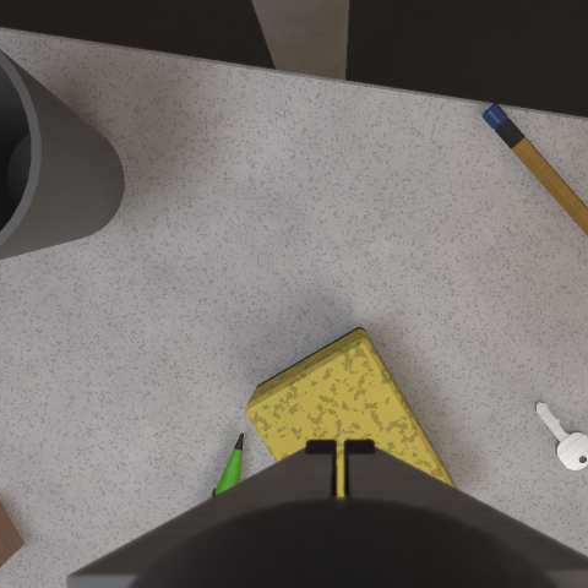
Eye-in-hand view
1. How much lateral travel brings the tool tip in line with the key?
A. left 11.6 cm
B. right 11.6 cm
B
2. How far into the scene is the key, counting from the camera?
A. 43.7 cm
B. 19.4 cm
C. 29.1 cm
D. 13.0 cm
C
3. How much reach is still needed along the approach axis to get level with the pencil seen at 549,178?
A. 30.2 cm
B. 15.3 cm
B
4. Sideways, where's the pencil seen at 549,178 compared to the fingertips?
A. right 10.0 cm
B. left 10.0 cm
A
